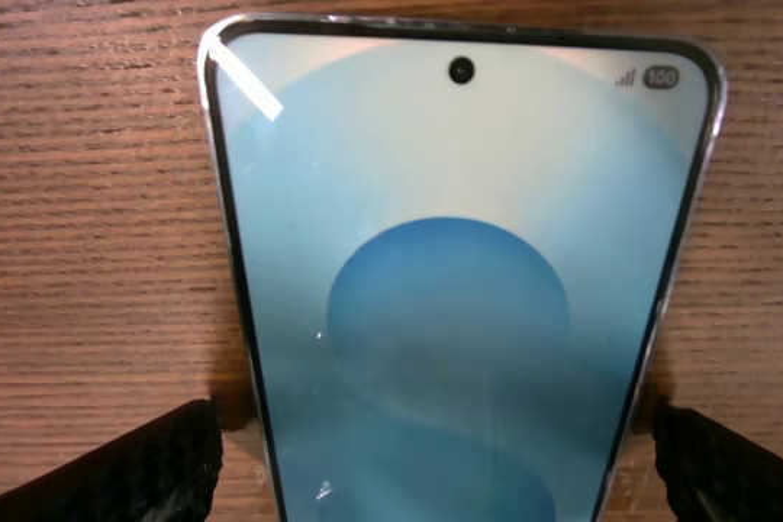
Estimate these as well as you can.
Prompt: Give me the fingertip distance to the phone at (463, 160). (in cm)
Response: 5.4

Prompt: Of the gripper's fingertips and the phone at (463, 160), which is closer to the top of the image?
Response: the phone at (463, 160)

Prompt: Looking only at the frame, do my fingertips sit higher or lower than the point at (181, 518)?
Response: higher

